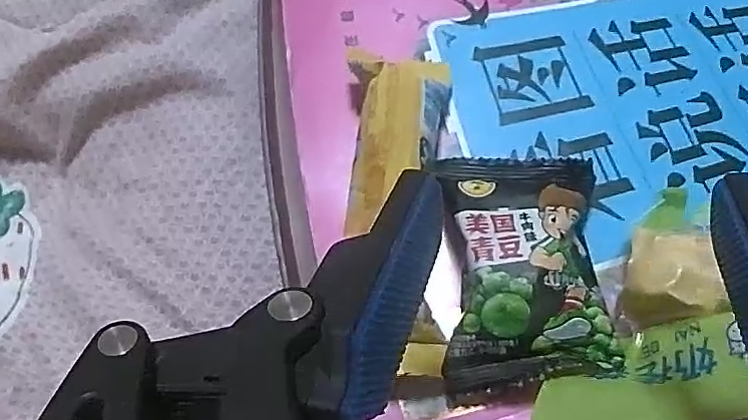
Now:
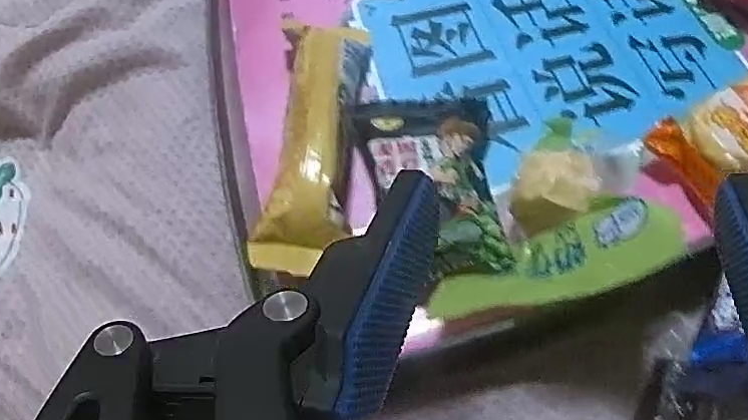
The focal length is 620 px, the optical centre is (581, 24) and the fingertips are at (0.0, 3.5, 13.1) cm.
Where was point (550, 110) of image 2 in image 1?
[657, 172]
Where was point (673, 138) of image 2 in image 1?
out of view
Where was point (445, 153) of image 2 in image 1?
[550, 232]
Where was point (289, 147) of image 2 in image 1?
[358, 211]
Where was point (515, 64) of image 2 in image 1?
[617, 114]
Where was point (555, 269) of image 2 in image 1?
[677, 374]
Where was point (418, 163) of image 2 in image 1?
[519, 245]
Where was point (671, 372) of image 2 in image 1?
out of view
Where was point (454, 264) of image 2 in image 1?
[559, 364]
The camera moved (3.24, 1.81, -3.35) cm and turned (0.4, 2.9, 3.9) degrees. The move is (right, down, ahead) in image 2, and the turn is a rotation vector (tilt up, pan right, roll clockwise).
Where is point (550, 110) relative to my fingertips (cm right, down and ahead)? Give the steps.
In image 1: (657, 172)
Lens distortion: small
Corrected for the turn = (657, 172) rotated by (-0.4, -2.9, -3.9) degrees = (635, 171)
Shift in x = 635 - 550 = 85 px
Pixels from centre = 635 - 581 = 54 px
Depth = (focal length * move right - pixels from centre * move ahead) / shift = (620 * 3.24 - 54 * (-3.35)) / 85 = (2008.8 - (-180.9)) / 85 = 2189.7 / 85 = 25.8 cm
Right of the camera = (x - centre x) * depth / focal length = (550 - 581) * 25.8 / 620 = -1.3 cm
Down from the camera = (y - centre y) * depth / focal length = (110 - 24) * 25.8 / 620 = 3.6 cm
From the fingertips = (right, down, depth) - fingertips = (-1.3, 3.6, 25.8) - (0.0, 3.5, 13.1) = (-1.3, 0.1, 12.7) cm
Between the fingers? no
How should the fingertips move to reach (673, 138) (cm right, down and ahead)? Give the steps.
In image 1: out of view, so can't triangulate
Depth by eye: about 23.4 cm
Right of the camera = (x - centre x) * depth / focal length = (673 - 581) * 23.4 / 620 = 3.5 cm
Down from the camera = (y - centre y) * depth / focal length = (138 - 24) * 23.4 / 620 = 4.3 cm
From the fingertips = (right, down, depth) - fingertips = (3.5, 4.3, 23.4) - (0.0, 3.5, 13.1) = (3.5, 0.8, 10.3) cm
Between the fingers? no
